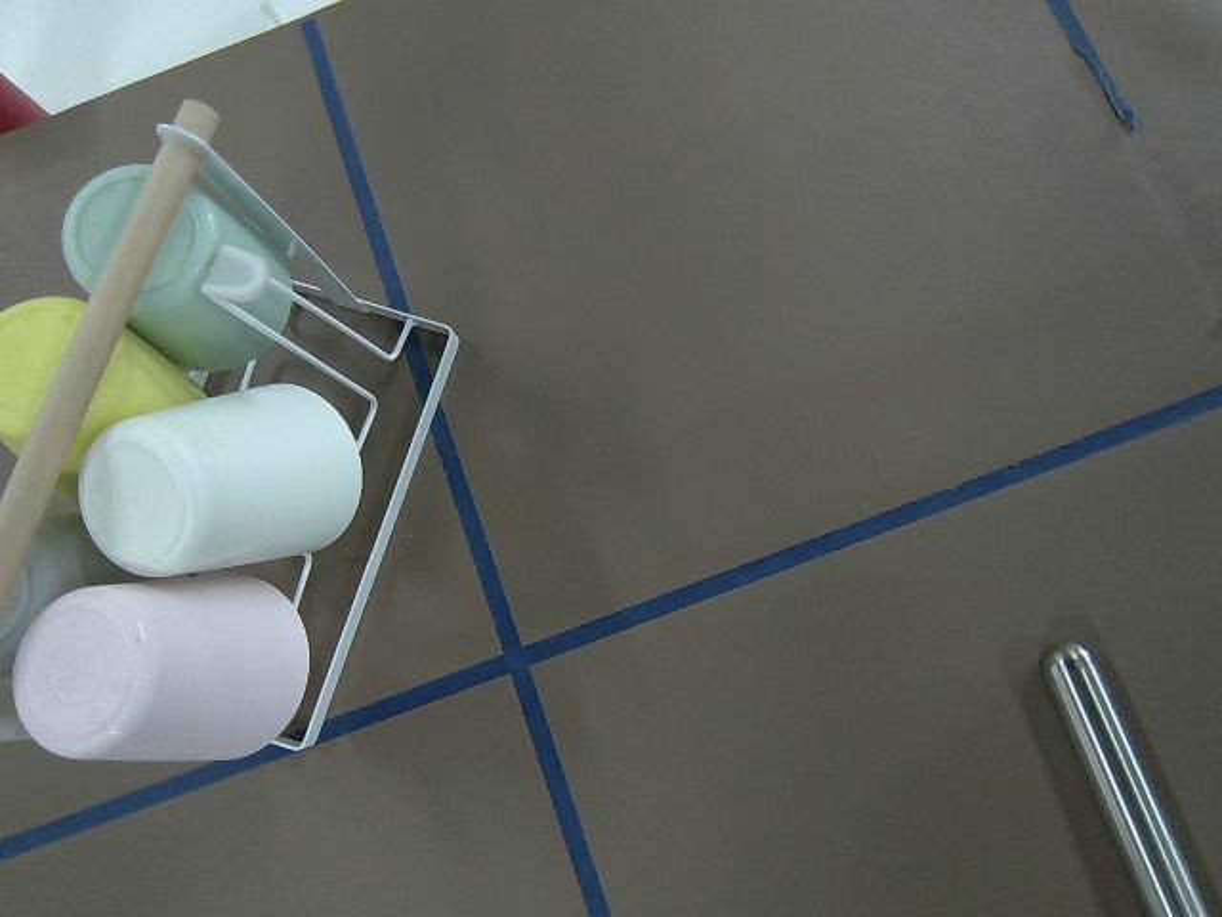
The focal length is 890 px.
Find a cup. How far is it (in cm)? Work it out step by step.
Location: (235, 478)
Endpoints: (204, 402), (236, 565)
Size in pixels = sqrt((236 - 204)^2 + (565 - 402)^2) = 166 px
Actual size: about 6.3 cm
Depth = focal length * actual size / size in pixels = 890 * 6.3 / 166 = 33.8 cm
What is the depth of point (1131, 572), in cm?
42.7
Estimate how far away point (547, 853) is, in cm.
42.5
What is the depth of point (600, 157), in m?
0.50
